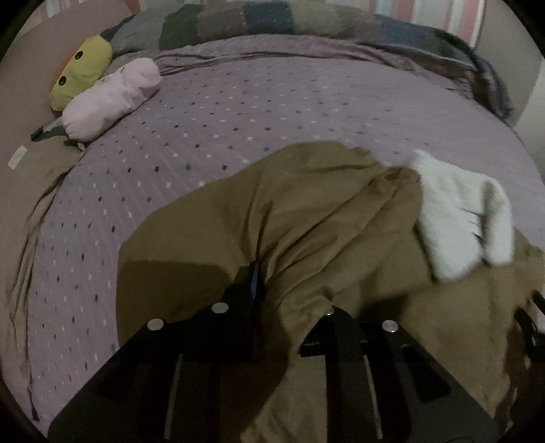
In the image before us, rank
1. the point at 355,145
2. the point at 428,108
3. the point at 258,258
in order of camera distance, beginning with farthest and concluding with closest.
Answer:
1. the point at 428,108
2. the point at 355,145
3. the point at 258,258

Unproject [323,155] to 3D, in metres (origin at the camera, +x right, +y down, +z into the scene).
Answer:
(0.050, -0.061, 0.189)

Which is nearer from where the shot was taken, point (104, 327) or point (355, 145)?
point (104, 327)

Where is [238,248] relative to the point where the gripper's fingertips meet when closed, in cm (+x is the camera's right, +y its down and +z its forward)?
(-2.2, -1.5, 1.3)

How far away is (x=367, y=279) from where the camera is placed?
13.8 cm

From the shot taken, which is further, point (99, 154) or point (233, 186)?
point (99, 154)

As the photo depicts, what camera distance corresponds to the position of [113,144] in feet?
1.084

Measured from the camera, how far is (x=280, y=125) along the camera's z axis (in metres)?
0.333

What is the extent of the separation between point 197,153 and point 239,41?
1.807 ft

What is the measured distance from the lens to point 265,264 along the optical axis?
12.7 cm

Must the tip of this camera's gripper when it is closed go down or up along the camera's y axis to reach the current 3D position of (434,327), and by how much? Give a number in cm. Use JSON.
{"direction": "down", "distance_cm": 5.2}

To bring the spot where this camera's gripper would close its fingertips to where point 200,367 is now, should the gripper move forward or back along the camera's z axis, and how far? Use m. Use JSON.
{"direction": "back", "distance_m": 0.080}

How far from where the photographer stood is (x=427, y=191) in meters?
0.195

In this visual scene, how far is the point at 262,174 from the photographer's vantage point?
0.562ft

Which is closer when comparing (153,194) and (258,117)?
(153,194)

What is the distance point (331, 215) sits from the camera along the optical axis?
140 millimetres

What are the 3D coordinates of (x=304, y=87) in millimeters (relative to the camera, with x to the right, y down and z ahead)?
(79, -311, 417)

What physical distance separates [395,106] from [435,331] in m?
0.498

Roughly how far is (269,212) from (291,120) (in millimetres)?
262

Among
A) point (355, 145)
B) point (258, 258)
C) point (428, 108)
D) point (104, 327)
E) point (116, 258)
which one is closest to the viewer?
point (258, 258)

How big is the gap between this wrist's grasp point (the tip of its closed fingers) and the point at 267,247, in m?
0.018

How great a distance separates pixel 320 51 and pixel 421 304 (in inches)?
29.00

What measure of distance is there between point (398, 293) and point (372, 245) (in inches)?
1.96

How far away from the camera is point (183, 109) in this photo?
1.230 feet

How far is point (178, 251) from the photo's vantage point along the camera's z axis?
152 mm

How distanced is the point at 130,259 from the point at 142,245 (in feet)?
0.058

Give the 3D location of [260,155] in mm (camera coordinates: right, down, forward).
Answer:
(-14, -92, 292)
